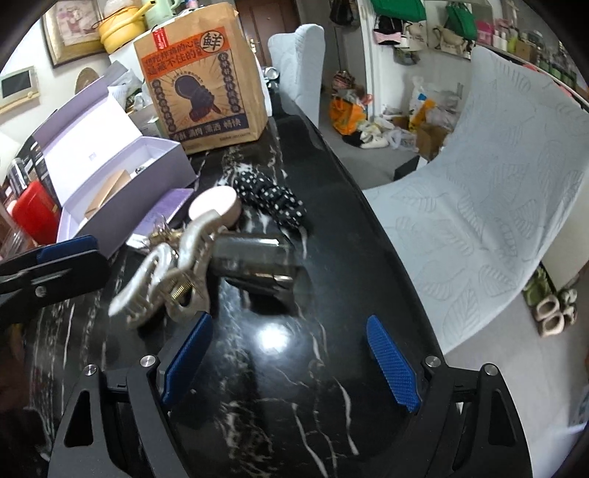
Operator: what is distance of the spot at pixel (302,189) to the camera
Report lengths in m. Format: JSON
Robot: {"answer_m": 0.22}
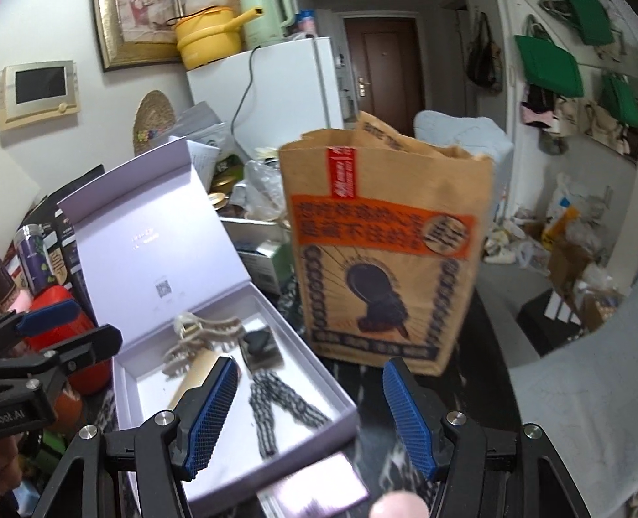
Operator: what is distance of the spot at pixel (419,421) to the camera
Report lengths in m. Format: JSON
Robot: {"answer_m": 0.07}
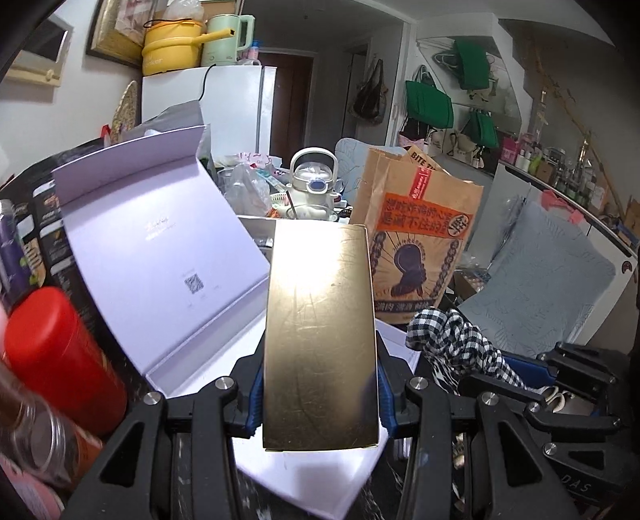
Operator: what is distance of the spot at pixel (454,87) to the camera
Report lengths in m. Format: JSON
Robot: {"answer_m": 1.60}
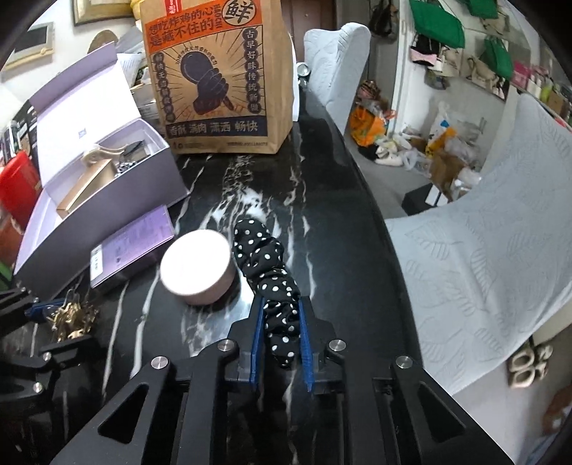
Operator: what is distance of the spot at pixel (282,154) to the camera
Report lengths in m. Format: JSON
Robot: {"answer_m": 0.24}
